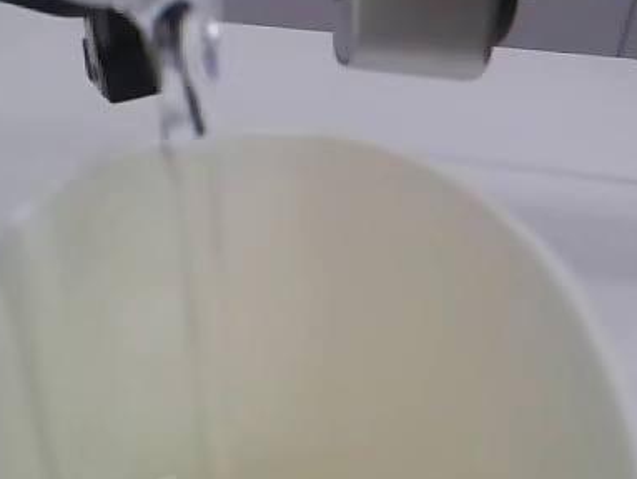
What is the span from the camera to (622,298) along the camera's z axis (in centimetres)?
29.9

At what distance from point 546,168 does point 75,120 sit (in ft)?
0.73

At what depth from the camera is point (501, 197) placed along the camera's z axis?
356mm

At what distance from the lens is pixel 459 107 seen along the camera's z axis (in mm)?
434

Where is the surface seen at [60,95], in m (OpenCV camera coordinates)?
(-0.134, -0.075, 0.417)

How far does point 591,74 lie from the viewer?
482mm

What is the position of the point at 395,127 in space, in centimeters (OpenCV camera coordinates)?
(3.8, -5.6, 41.1)

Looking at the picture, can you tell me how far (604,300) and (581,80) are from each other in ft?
0.70

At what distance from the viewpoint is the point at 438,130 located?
0.41m

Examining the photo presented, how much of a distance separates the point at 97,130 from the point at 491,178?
18.4 cm

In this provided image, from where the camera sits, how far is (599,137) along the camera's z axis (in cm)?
41.2

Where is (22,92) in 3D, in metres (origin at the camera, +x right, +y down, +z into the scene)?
(-0.155, -0.077, 0.418)

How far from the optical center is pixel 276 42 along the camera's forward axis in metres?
0.51

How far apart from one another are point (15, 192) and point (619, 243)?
243mm

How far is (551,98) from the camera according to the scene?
0.45 m

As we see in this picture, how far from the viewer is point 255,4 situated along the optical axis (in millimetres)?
1433
